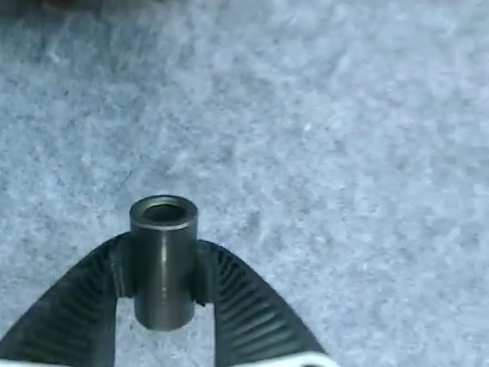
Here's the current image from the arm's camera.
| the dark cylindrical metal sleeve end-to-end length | 39 millimetres |
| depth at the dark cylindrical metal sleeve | 110 millimetres |
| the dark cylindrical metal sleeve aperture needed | 17 millimetres |
